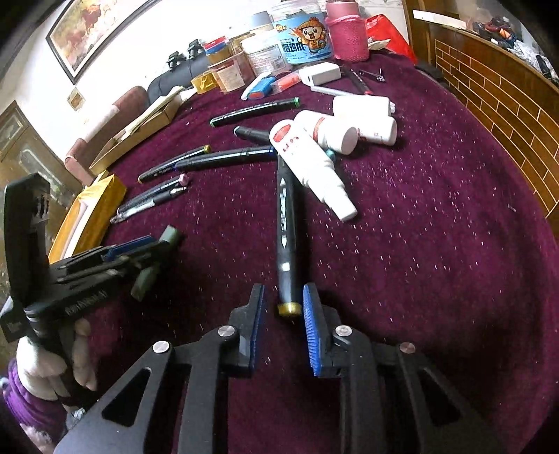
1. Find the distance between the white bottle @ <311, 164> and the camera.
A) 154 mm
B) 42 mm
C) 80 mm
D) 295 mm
A)
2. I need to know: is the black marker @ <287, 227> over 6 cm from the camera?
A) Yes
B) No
A)
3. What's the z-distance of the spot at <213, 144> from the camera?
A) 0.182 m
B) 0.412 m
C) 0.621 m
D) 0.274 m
D)
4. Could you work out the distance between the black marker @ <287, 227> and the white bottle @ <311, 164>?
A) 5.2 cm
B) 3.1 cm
A)
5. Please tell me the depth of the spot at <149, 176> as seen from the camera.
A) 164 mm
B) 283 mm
B)
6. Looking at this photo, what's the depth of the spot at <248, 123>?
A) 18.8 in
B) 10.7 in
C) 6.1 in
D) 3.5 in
B)
